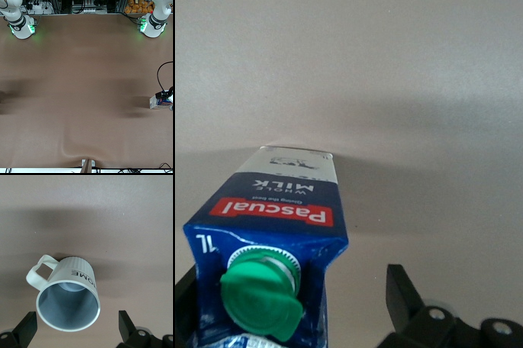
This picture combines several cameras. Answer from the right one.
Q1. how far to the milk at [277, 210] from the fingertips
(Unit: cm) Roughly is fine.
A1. 5 centimeters in a straight line.

